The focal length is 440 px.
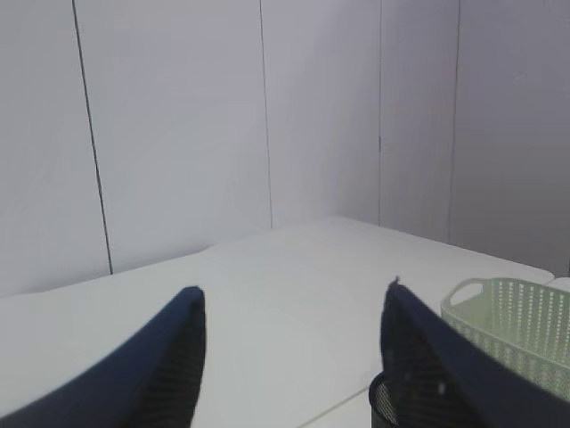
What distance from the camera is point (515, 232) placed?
127.9 centimetres

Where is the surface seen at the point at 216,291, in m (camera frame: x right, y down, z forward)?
(-0.121, 0.162, 0.778)

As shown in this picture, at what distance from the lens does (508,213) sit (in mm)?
1291

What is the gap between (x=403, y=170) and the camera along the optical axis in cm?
133.1

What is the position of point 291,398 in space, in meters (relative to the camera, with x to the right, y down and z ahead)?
(0.007, 0.222, 0.493)

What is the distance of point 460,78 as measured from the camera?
1.36m

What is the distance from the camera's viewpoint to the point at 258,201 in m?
1.05

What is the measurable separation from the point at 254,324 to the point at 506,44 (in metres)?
1.07

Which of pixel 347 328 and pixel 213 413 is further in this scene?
pixel 347 328

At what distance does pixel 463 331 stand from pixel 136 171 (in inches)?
25.46

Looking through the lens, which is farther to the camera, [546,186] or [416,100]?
[416,100]

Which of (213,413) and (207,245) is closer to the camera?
(213,413)

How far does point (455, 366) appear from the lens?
8.0 centimetres

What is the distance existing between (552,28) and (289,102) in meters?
0.71

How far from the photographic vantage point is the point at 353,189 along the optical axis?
1225mm

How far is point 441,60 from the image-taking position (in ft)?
4.38

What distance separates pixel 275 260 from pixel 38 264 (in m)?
0.44
